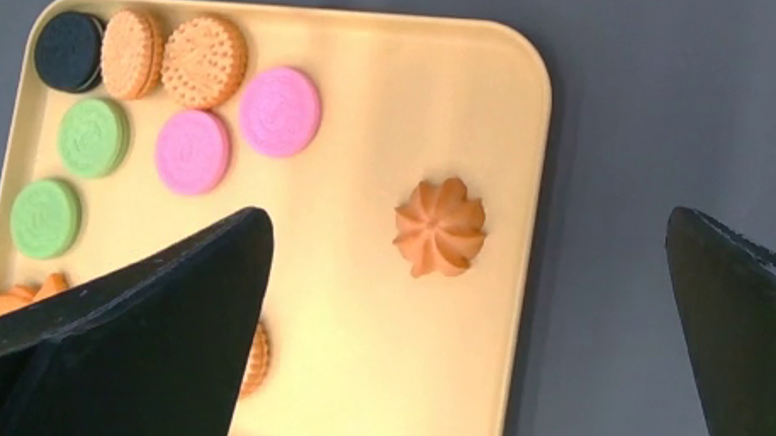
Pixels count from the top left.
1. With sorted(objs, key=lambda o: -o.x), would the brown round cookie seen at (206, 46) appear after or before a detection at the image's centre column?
After
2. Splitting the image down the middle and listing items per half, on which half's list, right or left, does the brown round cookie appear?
Left
